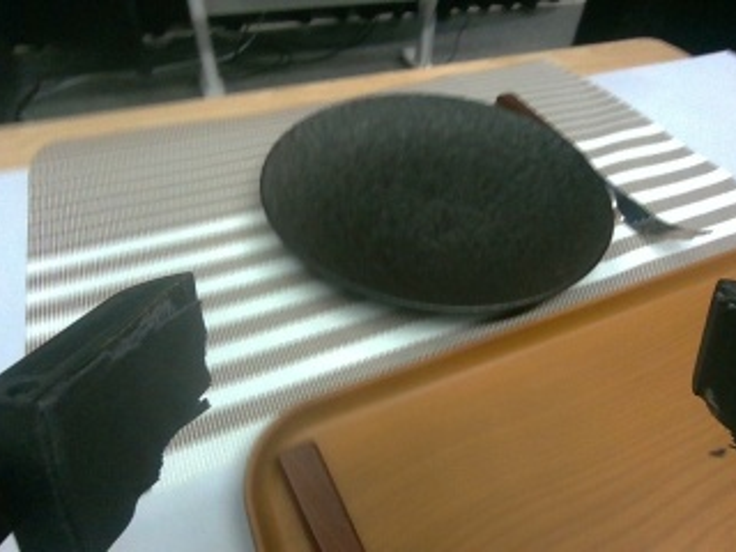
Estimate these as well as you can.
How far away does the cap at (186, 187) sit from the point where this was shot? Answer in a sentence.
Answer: No cap in view, so I can't say.
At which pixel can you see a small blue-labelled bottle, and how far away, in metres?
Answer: No small blue-labelled bottle in view, so I can't say.
Could you estimate how far point (47, 318) is from the camera? Tell me briefly.
Answer: 0.249 meters or so.
Give the depth of point (654, 415) relative to the camera. Tell me briefly.
Answer: 0.215 meters from the camera.
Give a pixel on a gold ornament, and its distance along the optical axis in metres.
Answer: I can't find the gold ornament in this picture.
